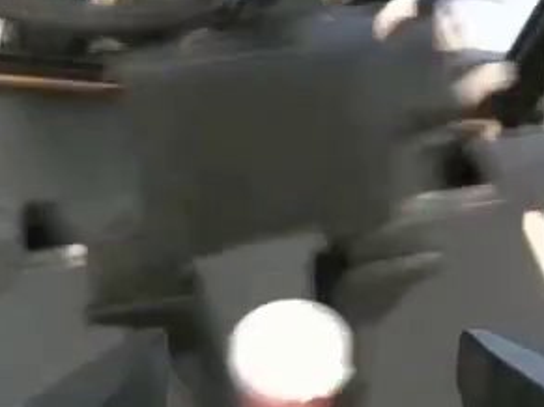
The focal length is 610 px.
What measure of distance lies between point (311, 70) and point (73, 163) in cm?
31.8

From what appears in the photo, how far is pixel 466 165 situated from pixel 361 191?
0.057 m

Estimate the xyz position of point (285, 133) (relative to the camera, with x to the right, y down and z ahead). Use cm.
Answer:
(0.2, -1.3, 11.6)

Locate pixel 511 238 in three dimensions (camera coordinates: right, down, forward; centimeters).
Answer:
(17.2, 2.5, 43.9)

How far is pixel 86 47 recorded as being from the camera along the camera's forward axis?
1.445 feet

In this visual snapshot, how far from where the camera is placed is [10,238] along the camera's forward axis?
0.145m

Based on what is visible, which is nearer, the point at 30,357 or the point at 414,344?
the point at 30,357

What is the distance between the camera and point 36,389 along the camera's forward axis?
295 millimetres

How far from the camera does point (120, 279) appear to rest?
154 millimetres

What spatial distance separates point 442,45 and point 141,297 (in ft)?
0.301

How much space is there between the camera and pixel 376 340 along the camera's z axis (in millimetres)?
359

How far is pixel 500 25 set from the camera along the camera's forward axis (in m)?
0.513

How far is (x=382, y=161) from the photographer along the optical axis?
0.119 m

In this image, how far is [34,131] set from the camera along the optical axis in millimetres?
409

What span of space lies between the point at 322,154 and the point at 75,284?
0.258 meters

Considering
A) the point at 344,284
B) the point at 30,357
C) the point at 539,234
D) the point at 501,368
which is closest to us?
the point at 501,368

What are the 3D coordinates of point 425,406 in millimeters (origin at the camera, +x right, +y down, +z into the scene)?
(87, 115, 336)

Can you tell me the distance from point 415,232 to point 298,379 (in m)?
0.050

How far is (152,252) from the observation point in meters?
0.156

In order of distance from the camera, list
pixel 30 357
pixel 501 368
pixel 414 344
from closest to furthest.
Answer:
1. pixel 501 368
2. pixel 30 357
3. pixel 414 344

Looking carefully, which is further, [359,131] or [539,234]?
[539,234]

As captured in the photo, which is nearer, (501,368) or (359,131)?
(501,368)
